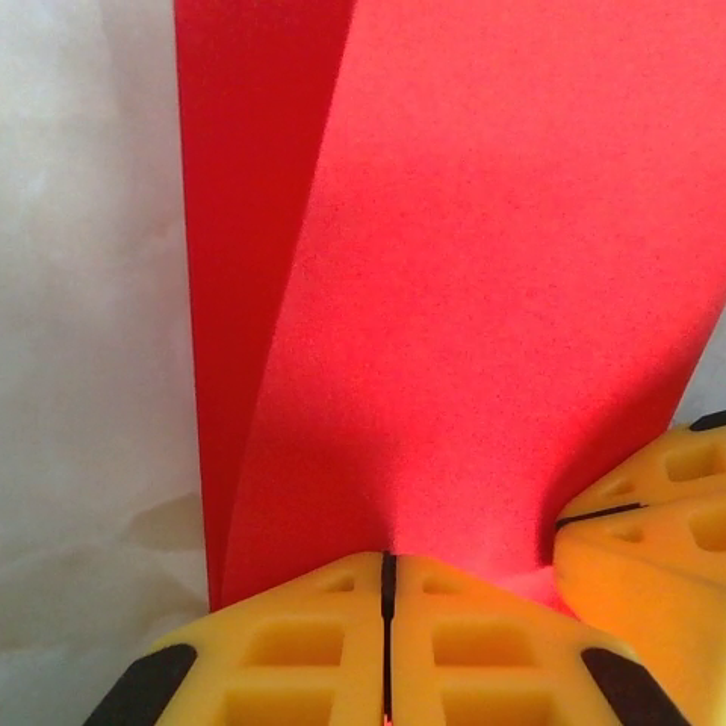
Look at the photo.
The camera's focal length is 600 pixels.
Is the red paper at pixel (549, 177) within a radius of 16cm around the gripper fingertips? yep
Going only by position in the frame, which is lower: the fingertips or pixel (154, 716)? pixel (154, 716)
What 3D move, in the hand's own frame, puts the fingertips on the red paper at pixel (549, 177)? right 2.0cm, then up 6.1cm, then forward 0.8cm
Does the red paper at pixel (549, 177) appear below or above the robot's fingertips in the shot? above
